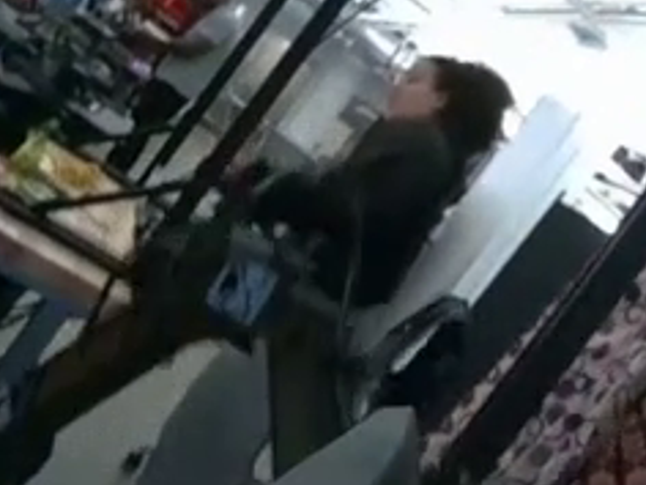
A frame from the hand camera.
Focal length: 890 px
Q1. In terms of depth, which comes first from the camera: the point at (97, 217) or the point at (58, 324)? Format: JSON
A1. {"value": "point at (58, 324)"}

Q2. Distance of the point at (584, 398) from the lens, in feet? Format: JSON
A2. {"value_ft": 10.8}

Q3. which one is more distant the point at (58, 163) or the point at (641, 267)
Format: JSON
A3. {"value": "point at (58, 163)"}

Q4. The point at (499, 332) to the point at (584, 398), how far, in feet? Format: JSON
A4. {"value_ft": 2.4}

